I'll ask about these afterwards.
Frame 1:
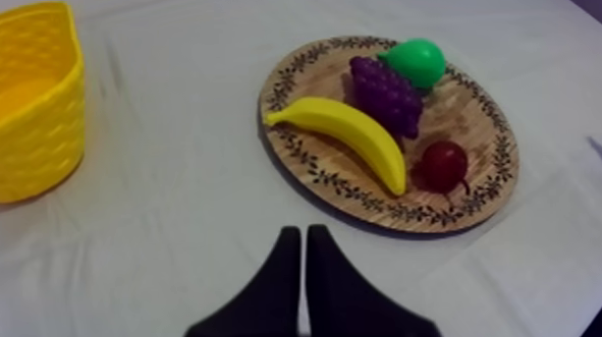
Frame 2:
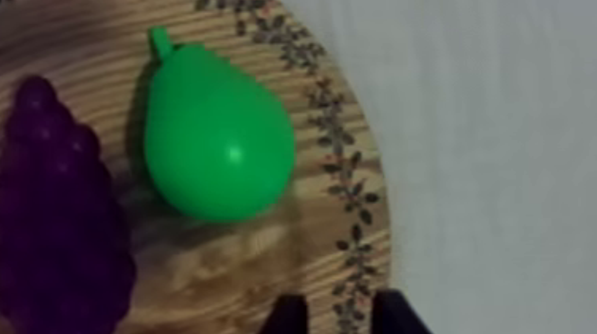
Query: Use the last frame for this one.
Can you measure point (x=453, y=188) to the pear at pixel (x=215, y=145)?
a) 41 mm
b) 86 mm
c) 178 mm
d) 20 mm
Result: c
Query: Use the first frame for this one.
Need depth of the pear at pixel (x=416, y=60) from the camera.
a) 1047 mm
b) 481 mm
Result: b
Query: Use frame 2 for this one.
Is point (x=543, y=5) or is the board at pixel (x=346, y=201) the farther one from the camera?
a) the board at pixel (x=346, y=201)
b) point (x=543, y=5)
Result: b
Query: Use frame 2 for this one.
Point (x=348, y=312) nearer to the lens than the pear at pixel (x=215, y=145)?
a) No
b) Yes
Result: a
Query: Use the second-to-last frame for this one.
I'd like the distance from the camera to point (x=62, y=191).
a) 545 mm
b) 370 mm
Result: b
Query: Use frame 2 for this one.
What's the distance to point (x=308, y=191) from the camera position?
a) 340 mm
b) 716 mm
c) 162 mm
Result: a
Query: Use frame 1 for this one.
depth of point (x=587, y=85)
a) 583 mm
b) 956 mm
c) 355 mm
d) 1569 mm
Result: a
